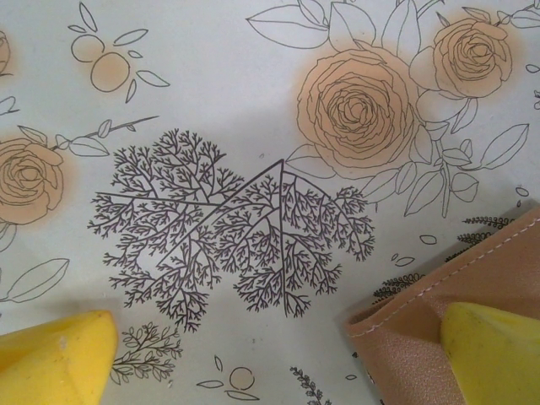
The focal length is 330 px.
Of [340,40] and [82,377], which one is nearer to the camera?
[82,377]

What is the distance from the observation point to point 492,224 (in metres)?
0.104

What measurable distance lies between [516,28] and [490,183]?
0.169ft

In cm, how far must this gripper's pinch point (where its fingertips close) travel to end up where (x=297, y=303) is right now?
1.0

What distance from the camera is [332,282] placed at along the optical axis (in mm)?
102

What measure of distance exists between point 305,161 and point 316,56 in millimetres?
33

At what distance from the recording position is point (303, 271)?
101 millimetres

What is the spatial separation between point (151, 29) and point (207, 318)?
0.091 metres

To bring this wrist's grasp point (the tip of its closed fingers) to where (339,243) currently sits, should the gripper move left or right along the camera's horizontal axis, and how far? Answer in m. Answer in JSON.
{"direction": "right", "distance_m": 0.019}

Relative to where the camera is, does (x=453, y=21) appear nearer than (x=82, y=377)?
No

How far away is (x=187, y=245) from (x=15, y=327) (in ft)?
0.186

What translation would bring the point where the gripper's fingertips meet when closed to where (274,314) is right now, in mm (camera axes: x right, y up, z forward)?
(-1, 0, 7)

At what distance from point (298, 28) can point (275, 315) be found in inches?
3.54

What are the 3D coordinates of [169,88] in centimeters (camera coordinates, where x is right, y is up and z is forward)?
(-3.2, 3.5, 10.1)

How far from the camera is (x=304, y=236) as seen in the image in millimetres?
102

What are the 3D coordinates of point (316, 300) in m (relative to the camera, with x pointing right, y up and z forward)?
(0.014, -0.030, 0.101)

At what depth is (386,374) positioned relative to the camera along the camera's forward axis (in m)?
0.096

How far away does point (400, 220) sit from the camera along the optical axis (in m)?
0.103

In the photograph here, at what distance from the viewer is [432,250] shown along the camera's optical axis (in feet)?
0.338

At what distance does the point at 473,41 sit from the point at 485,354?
0.094 m

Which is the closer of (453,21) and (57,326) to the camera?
(57,326)

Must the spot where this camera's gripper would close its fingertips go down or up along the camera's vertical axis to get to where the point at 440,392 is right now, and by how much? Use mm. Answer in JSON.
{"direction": "down", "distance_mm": 21}

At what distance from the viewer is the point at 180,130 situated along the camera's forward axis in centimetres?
10.1

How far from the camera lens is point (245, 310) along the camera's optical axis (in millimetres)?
100

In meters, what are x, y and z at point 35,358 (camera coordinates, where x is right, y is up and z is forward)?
(-0.048, -0.032, 0.067)
